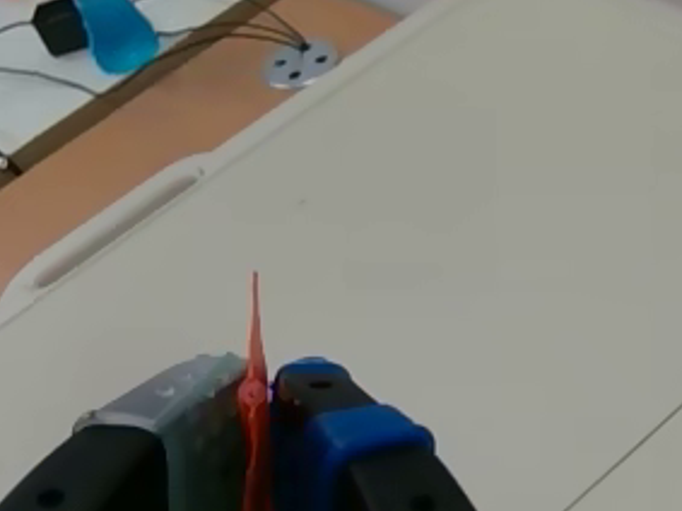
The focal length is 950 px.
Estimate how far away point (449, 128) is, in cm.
44.5
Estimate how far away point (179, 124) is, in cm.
89.6
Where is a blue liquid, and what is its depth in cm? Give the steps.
Position in the image: (126, 42)
Endpoints: (89, 42), (137, 10)
Span in the image = sqrt((137 - 89)^2 + (42 - 10)^2) = 58 px
True span ≈ 5.9 cm
Depth = focal length * true span / span in the image = 950 * 5.9 / 58 = 96.6 cm
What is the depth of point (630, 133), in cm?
41.1
